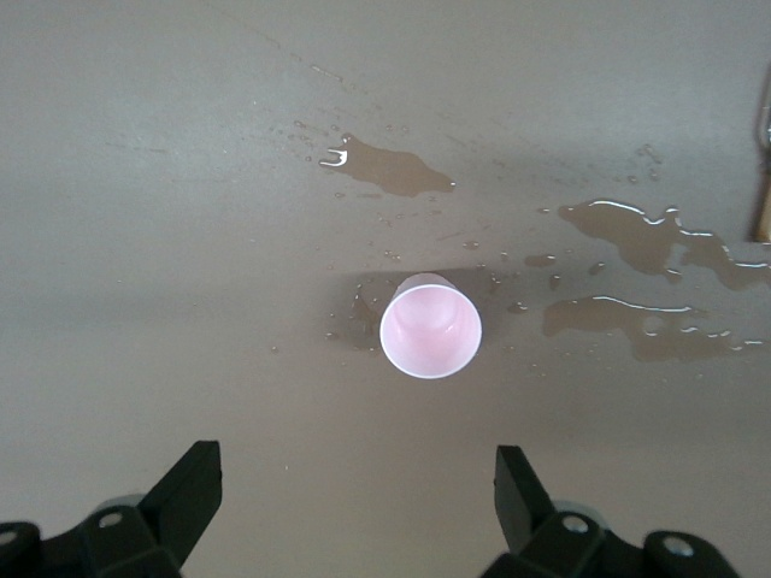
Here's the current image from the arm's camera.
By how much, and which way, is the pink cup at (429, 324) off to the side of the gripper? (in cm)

4.7 to the right

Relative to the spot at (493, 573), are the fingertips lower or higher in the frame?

higher

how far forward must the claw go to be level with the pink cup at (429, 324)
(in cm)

26.8

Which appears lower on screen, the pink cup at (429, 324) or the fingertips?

the fingertips

